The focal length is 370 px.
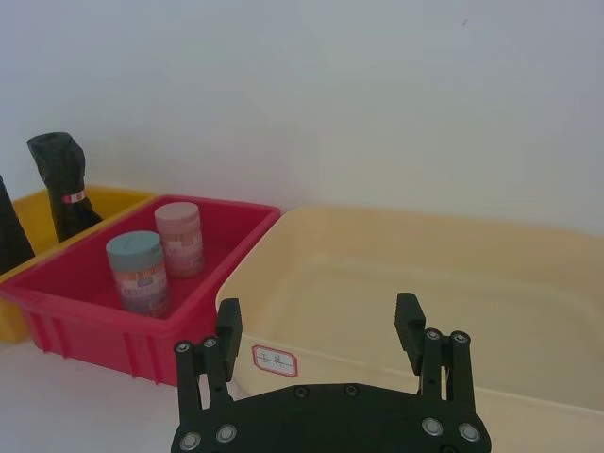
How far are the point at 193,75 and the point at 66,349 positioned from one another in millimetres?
321

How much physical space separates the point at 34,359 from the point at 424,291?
15.31 inches

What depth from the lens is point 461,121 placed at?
0.381 metres

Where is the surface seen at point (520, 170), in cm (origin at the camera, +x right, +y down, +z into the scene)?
(23.1, -5.9, 38.5)

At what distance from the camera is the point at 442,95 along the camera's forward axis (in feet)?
1.234

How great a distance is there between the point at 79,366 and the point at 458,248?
39.0 cm

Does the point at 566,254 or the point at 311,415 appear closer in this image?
the point at 311,415

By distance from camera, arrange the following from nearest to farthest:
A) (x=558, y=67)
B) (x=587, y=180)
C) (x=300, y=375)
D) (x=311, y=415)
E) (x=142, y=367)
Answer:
(x=311, y=415), (x=300, y=375), (x=142, y=367), (x=558, y=67), (x=587, y=180)

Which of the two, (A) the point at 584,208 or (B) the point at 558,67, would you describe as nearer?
(B) the point at 558,67

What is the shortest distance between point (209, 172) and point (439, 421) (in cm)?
43.8

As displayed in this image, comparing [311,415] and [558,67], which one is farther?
[558,67]

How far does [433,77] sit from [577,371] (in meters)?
0.298

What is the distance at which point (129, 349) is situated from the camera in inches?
11.45

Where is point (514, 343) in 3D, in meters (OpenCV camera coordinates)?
(0.201, 0.108, 0.344)

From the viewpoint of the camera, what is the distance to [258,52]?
40.8 cm

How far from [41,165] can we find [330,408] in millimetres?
454

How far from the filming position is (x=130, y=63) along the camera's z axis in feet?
1.493

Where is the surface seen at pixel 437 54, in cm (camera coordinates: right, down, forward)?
(13.5, -16.9, 36.1)

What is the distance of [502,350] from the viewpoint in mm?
336

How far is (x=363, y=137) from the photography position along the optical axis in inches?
16.41

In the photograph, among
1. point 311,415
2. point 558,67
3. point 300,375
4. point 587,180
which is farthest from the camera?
point 587,180

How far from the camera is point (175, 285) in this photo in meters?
0.430

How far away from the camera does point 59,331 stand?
1.025 ft
